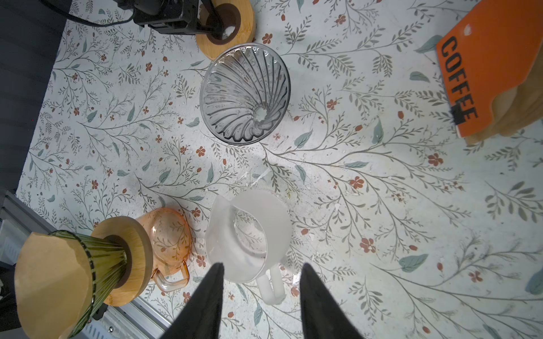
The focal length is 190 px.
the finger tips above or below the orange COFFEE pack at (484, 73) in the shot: Below
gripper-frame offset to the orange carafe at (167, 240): Left 16 centimeters, down 17 centimeters, forward 18 centimeters
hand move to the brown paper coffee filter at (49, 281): Left 17 centimeters, down 6 centimeters, forward 4 centimeters
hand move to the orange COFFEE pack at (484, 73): Right 21 centimeters, up 8 centimeters, forward 13 centimeters
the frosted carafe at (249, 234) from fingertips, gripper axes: Left 2 centimeters, down 13 centimeters, forward 15 centimeters
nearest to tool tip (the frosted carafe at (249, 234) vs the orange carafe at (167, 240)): The frosted carafe
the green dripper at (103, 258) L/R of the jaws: Left
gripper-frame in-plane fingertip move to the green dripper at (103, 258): Left 16 centimeters, down 8 centimeters
